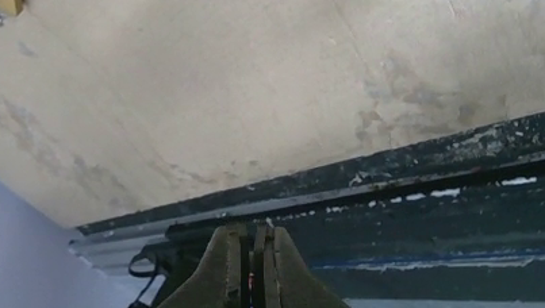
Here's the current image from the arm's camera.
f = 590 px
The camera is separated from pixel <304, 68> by 31.0 cm.
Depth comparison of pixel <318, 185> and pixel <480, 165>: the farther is pixel <318, 185>.
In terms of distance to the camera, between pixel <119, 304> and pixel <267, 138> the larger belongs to pixel <119, 304>.
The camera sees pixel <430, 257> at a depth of 39.8 cm.
